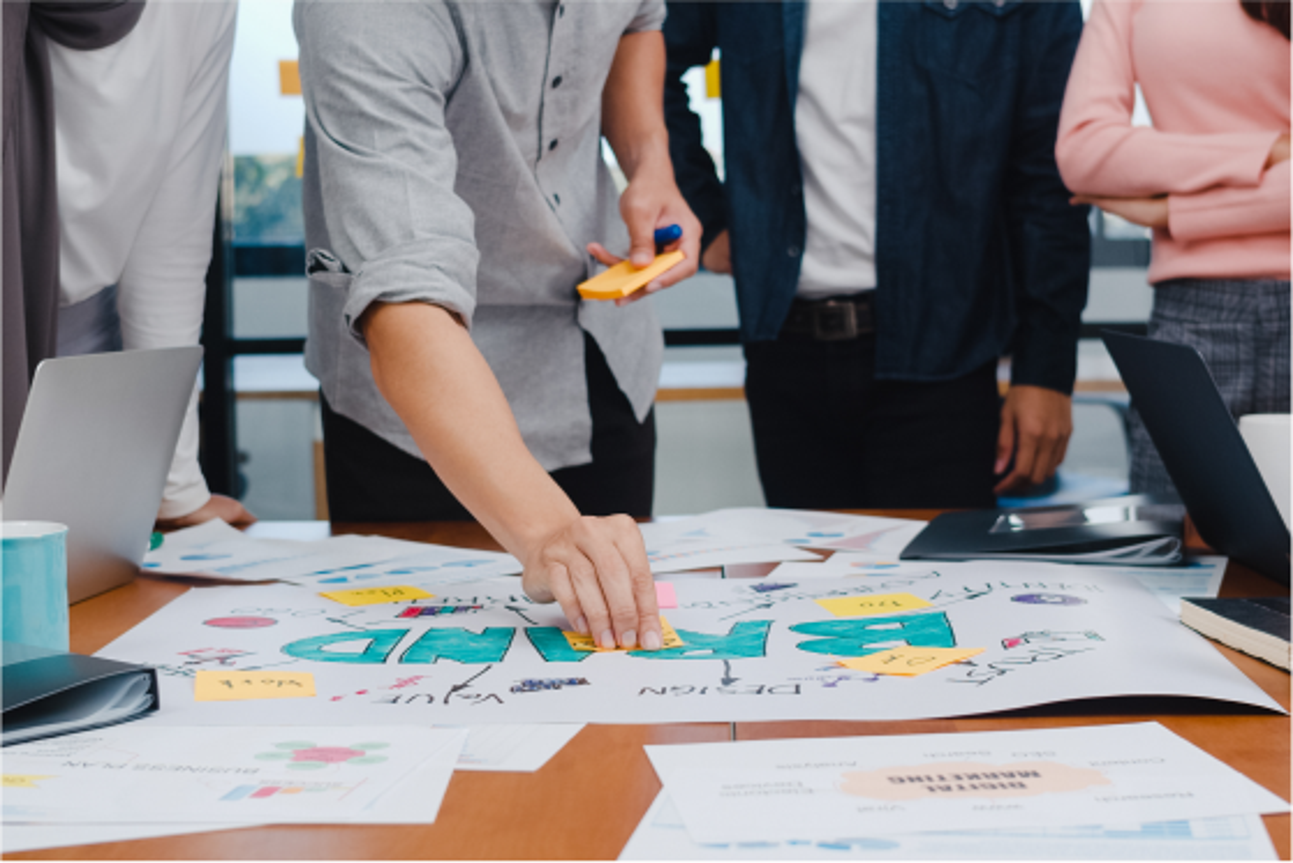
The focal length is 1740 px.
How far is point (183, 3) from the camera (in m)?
1.544
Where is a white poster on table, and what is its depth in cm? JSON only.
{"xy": [711, 655], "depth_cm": 103.8}
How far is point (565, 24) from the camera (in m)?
1.425
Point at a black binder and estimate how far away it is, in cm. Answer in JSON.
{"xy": [1060, 533], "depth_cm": 129.5}
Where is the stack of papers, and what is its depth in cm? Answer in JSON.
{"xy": [949, 783], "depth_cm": 84.2}
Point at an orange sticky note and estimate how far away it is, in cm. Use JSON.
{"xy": [910, 660], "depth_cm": 101.2}
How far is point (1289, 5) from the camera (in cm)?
154.6
